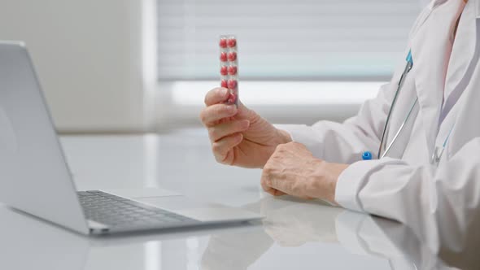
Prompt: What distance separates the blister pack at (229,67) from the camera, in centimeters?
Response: I'd say 126.3 cm.

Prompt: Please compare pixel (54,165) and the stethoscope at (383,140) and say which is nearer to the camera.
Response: Should be pixel (54,165).

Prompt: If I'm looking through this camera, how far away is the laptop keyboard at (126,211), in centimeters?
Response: Its depth is about 109.2 cm.

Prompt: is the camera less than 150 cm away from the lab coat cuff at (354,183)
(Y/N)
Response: Y

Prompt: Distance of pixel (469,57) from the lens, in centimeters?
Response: About 129.6 cm from the camera.

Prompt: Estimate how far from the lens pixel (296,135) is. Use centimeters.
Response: Its depth is about 149.2 cm.

